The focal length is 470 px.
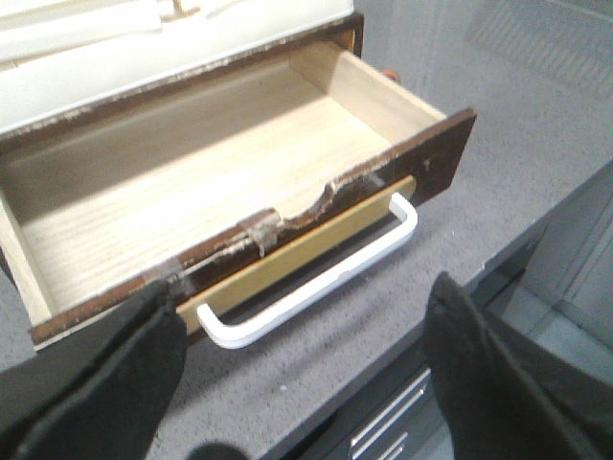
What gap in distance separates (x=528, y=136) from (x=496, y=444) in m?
0.61

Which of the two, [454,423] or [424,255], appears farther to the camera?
[424,255]

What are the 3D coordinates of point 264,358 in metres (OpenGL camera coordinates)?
(-0.037, -0.131, -0.413)

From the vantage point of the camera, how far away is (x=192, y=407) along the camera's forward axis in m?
0.38

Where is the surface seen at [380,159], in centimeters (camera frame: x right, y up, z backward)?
(4.8, 3.2, -30.8)

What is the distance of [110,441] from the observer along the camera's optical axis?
0.08 m

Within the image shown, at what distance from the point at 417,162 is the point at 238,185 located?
0.15m

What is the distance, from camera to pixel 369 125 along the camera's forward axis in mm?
439

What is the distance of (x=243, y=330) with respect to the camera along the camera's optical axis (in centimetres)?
25.9

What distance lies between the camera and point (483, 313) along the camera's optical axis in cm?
8.9

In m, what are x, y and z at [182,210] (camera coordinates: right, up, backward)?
(-0.098, -0.001, -0.368)

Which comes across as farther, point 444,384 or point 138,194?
point 138,194

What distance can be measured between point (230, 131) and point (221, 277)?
0.654 ft

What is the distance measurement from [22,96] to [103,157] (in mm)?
125

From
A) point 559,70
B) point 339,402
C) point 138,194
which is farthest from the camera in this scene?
point 559,70

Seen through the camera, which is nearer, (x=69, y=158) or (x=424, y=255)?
(x=69, y=158)

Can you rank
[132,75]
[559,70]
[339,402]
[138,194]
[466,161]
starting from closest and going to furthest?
1. [132,75]
2. [138,194]
3. [339,402]
4. [466,161]
5. [559,70]

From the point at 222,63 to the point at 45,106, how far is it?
0.12 metres

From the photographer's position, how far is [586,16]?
869 mm

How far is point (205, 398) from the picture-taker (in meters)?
0.39

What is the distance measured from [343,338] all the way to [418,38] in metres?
0.59

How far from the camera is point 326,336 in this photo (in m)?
0.43

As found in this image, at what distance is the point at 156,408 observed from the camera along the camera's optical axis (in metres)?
0.10
